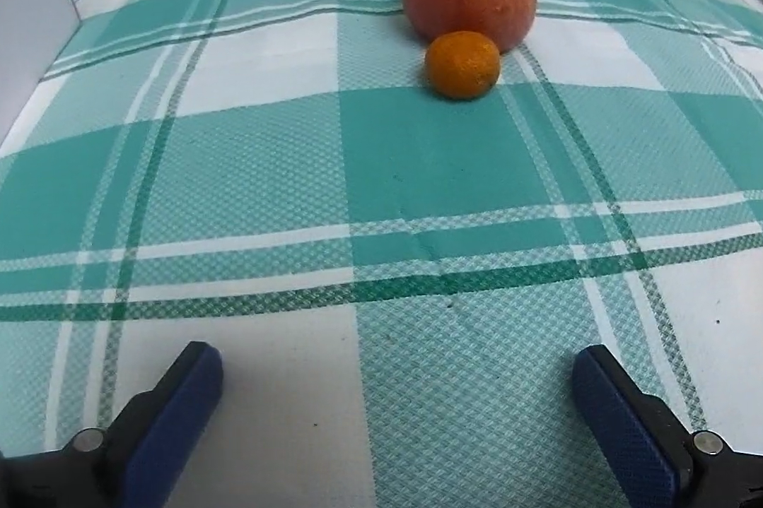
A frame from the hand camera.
How wide is the small orange from the gripper's point of view? Roughly is fine.

32 mm

What distance is the small orange from the camera at? Roughly is fine.

164 mm

